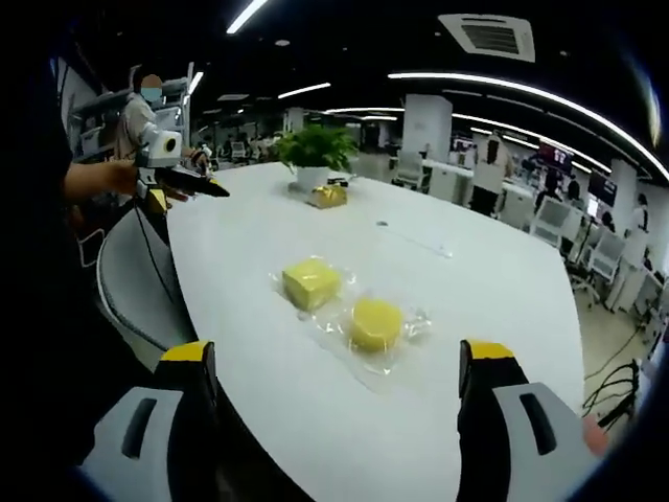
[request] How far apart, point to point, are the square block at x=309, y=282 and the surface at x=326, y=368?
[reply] 14.6 cm
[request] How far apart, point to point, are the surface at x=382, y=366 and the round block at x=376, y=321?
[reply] 6.5 cm
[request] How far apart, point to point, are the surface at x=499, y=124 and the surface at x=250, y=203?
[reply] 661.9 cm
